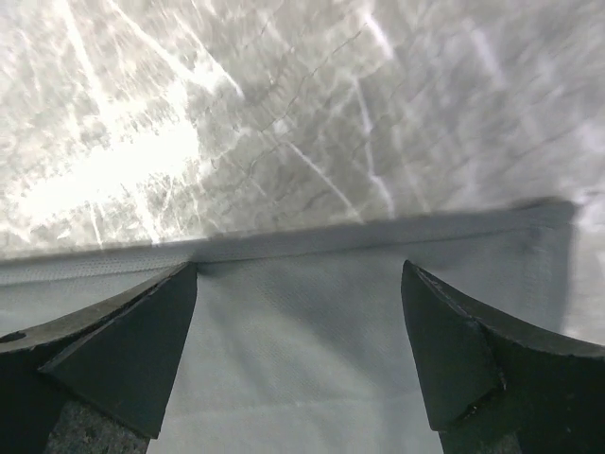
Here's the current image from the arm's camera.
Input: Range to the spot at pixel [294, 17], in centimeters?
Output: 12.5 cm
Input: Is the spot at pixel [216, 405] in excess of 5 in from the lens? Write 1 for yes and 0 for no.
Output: 1
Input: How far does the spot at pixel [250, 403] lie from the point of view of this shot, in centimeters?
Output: 18.9 cm
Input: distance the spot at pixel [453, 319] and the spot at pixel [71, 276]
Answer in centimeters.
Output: 15.5 cm
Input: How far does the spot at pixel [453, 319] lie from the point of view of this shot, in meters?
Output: 0.093 m
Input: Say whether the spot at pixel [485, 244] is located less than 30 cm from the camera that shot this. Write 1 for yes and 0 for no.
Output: 1
